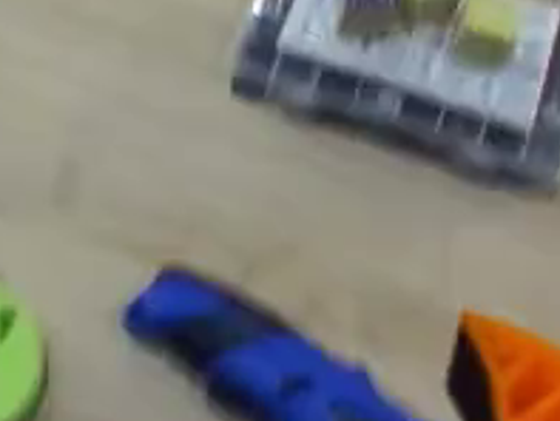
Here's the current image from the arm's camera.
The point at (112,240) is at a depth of 553 millimeters.
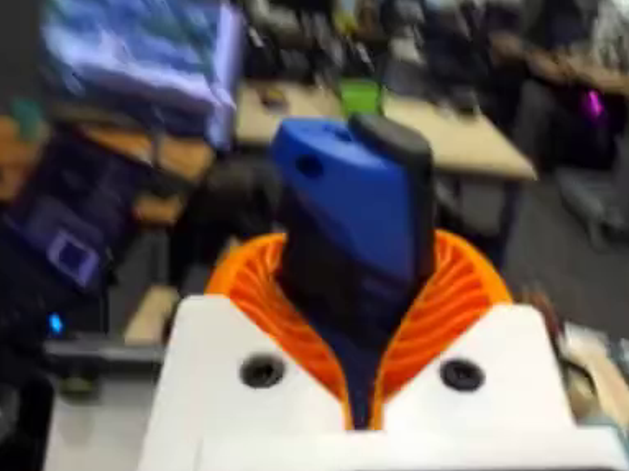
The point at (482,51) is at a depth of 5601 millimeters.
